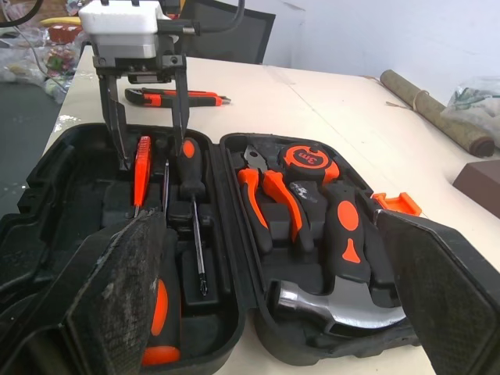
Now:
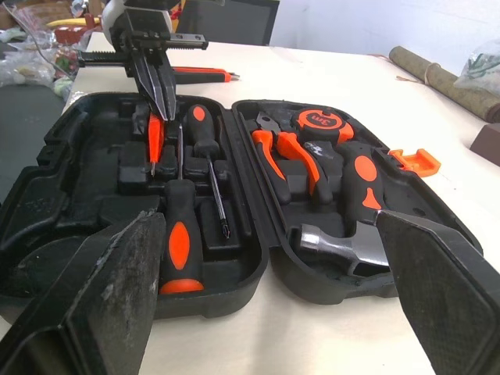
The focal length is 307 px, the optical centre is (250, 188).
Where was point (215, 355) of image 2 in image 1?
out of view
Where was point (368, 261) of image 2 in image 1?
[343, 322]
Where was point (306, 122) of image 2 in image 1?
[293, 160]
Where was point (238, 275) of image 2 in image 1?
[215, 333]
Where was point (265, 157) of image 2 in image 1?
[249, 201]
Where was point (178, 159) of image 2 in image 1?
[162, 204]
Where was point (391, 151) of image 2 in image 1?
[374, 195]
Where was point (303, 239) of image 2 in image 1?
[281, 296]
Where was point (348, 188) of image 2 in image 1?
[329, 237]
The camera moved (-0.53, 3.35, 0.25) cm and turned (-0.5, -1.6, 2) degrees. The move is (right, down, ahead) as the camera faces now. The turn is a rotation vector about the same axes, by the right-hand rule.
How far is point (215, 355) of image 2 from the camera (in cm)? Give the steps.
Same point in image 1: out of view, so can't triangulate
Depth by eye ≈ 14.2 cm
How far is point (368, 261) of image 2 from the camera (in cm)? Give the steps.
Same point in image 1: (343, 322)
Lens distortion: small
Corrected for the turn = (343, 322) rotated by (0.5, 1.6, -2) degrees = (357, 317)
Parallax in y = 317 − 261 = 56 px
Pixels from centre = 317 − 188 = 129 px
Depth = (focal length × move down − pixels from centre × move ahead) ÷ parallax = (307 × 3.35 − 129 × 0.25) ÷ 56 = (1028.45 − 32.25) ÷ 56 = 996.2 ÷ 56 = 17.8 cm
